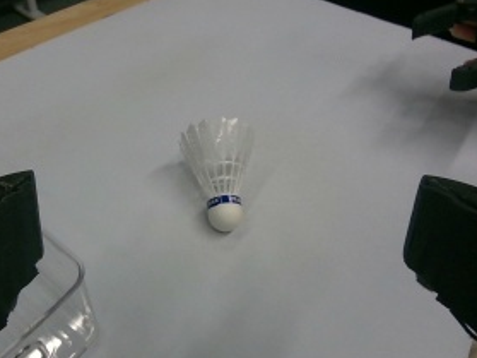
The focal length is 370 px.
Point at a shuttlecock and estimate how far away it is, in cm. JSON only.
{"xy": [219, 173], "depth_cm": 27.9}
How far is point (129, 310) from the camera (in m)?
0.239
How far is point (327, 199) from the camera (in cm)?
31.3
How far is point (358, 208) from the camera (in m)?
0.309
